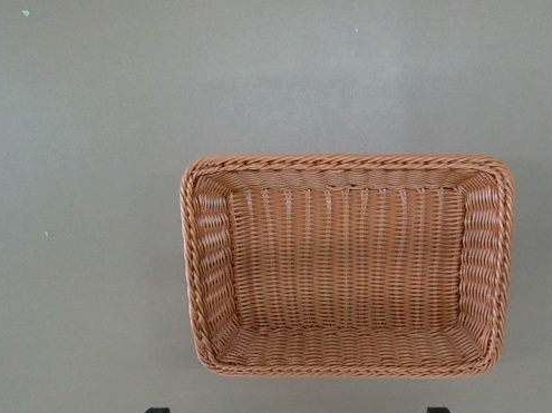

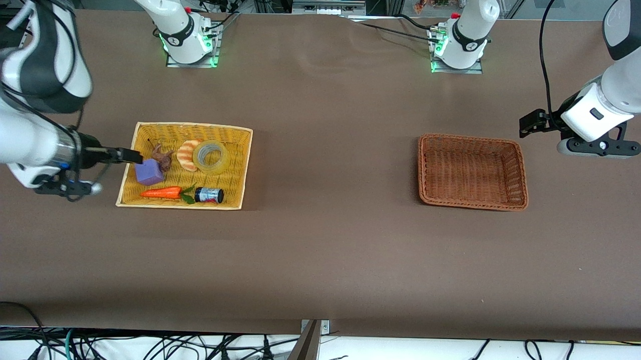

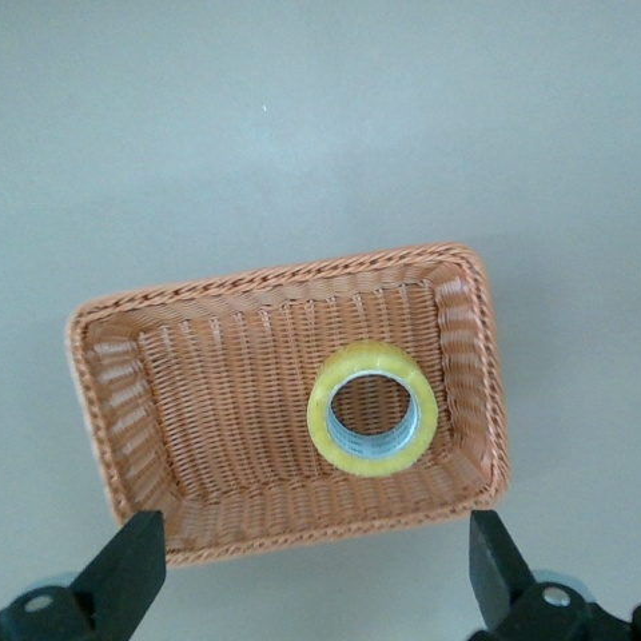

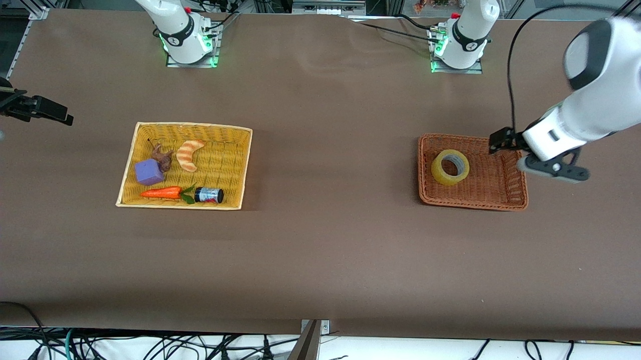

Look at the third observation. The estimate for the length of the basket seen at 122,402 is 33.9 centimeters.
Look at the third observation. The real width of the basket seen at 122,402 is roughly 23.7 centimeters.
